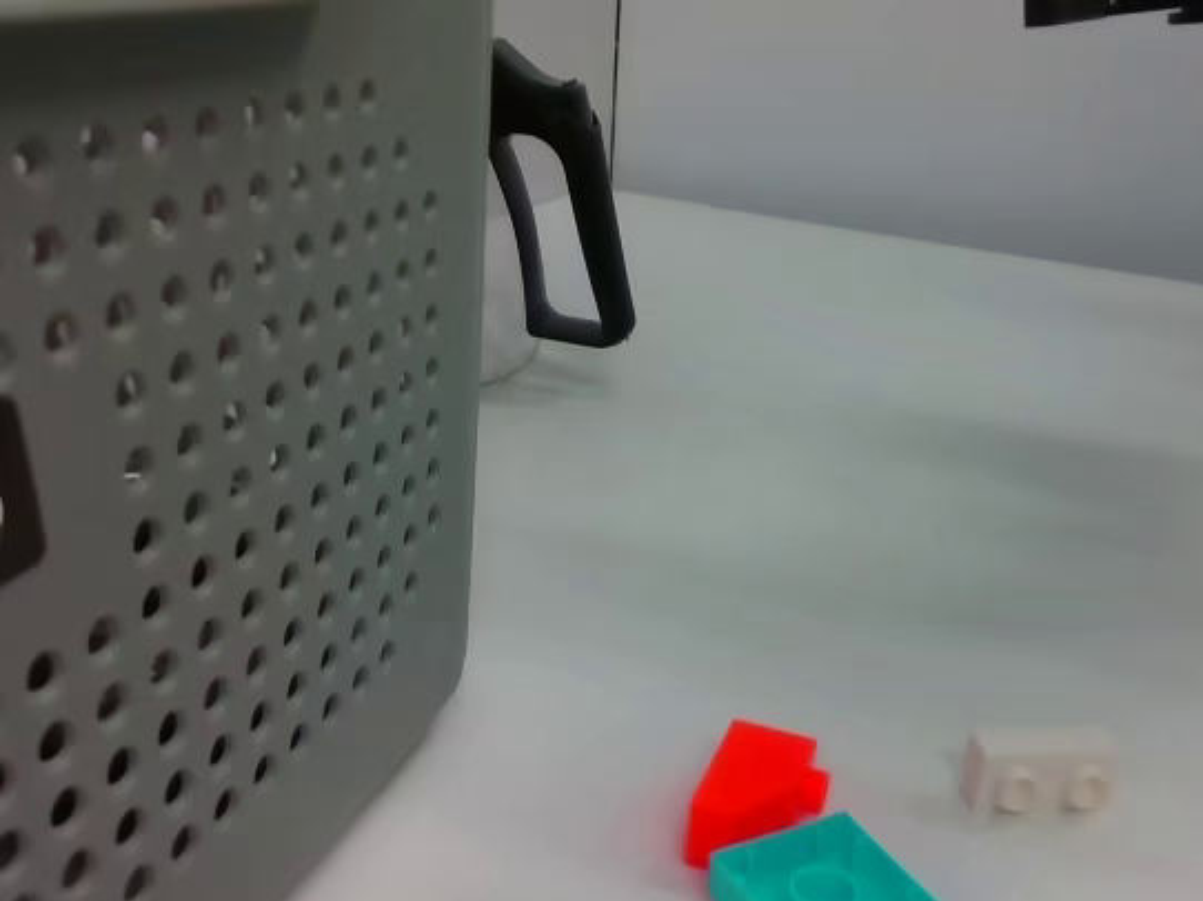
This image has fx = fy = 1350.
If this photo were cut into a left photo and a right photo, which one, right or left, would the whitish block at pixel 1017,771 mostly be missing from? Answer in JSON. -> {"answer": "left"}
In the camera image, which way should you move to go from the whitish block at pixel 1017,771 toward the red block at pixel 762,782, left or right? Answer in JSON. -> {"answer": "left"}
Which side edge of the image is the blue block at pixel 815,899 close to, right or left? Answer in JSON. -> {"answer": "right"}
